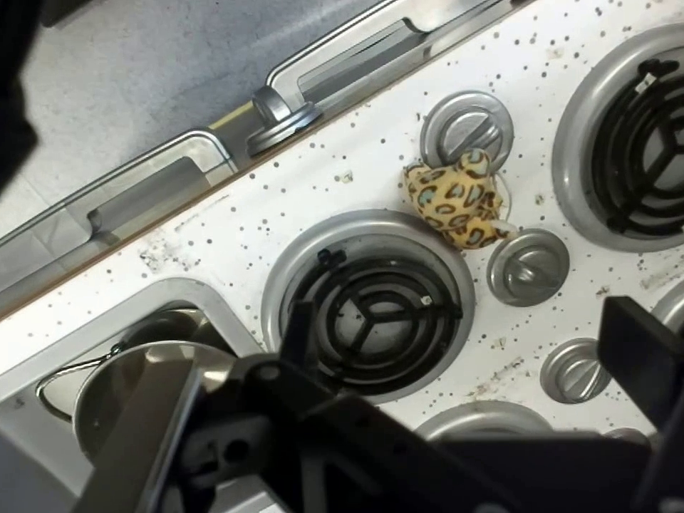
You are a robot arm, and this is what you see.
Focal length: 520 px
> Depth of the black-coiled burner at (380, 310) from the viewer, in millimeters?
319 millimetres
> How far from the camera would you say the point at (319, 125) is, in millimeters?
289 millimetres
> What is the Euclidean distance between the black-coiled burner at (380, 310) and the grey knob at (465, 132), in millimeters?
116 millimetres
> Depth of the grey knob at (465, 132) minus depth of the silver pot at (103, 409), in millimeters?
-83 millimetres
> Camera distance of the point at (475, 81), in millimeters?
282 millimetres
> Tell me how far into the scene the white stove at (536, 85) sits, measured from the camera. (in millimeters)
283 millimetres
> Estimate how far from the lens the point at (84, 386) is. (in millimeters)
347 millimetres
